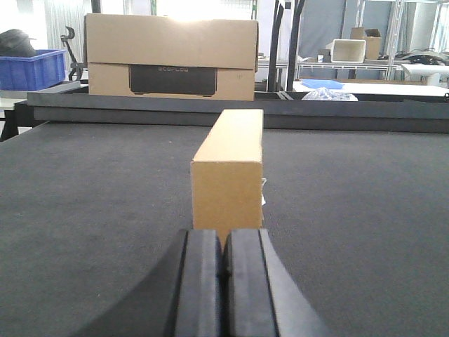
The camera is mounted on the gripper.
The distance between the camera and the stacked cartons comes out to ninety-six centimetres.
The segment joining the blue bin and the stacked cartons has a length of ninety-six centimetres.
The real-world width of the stacked cartons is close to twenty-one centimetres.
The object referred to as the stacked cartons is roughly forty-nine centimetres long.
The camera is separated from the blue bin by one hundred fifty-seven centimetres.
